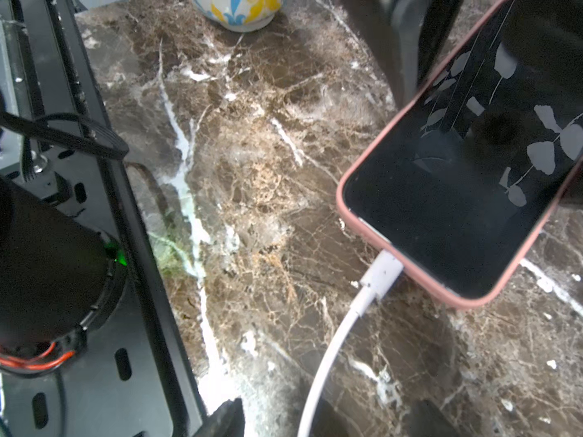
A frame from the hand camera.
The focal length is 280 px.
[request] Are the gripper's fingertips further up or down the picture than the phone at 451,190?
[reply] Down
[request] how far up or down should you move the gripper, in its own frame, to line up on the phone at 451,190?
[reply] 6.0 centimetres up
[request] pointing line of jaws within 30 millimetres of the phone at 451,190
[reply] No
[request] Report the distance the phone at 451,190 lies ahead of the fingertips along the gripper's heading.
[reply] 4.4 centimetres
